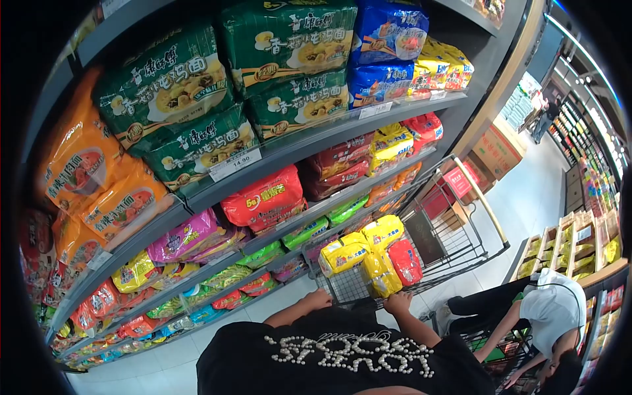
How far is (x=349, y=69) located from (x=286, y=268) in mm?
1128

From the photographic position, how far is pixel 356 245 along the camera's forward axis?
38.82 inches

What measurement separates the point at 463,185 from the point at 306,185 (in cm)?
131.6

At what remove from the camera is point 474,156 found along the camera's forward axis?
1.419 m

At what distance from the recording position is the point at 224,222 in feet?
1.477

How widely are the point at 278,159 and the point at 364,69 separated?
0.809 feet

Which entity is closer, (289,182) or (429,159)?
(289,182)

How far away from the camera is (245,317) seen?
132.5 cm

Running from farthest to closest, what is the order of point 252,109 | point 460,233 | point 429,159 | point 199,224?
point 429,159 > point 460,233 > point 199,224 > point 252,109

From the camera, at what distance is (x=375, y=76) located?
1.060ft

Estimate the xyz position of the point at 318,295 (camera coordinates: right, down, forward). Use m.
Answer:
(-0.028, 0.304, 0.698)

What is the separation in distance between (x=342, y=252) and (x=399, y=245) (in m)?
0.319

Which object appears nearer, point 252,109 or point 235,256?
point 252,109

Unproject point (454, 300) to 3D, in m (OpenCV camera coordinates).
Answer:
(1.104, 0.759, 1.371)

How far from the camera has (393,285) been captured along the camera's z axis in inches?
34.28

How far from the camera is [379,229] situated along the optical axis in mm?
1042

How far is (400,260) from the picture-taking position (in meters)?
0.971

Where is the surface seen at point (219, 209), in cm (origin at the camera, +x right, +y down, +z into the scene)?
(-24.6, -0.6, 41.9)

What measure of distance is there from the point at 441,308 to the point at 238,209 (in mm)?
1785

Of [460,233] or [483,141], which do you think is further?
[483,141]

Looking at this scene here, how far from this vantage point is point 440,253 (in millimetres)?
902

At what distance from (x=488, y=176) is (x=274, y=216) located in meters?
1.900

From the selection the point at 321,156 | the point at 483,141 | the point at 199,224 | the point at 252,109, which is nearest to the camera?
the point at 252,109
